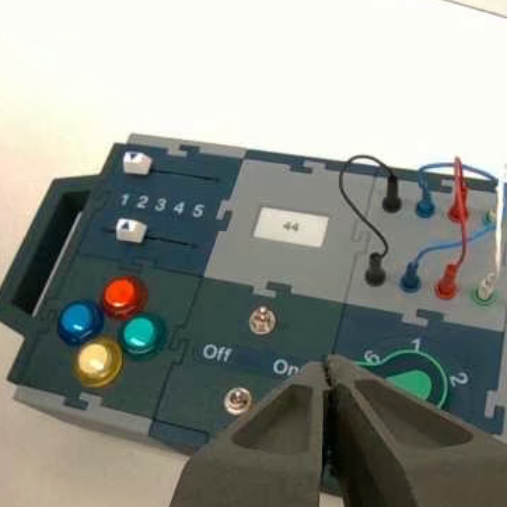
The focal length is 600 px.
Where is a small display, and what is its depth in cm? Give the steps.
Pixel: (294, 227)
Edge pixels: (257, 221), (325, 232)
Size in the image = √((325 - 257)² + (232 - 221)²) = 69 px
Actual size ≈ 4.8 cm
Depth = focal length × actual size / size in the image = 600 × 4.8 / 69 = 41.7 cm
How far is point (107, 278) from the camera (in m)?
0.416
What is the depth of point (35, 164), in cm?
58.4
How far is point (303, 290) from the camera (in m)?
0.392
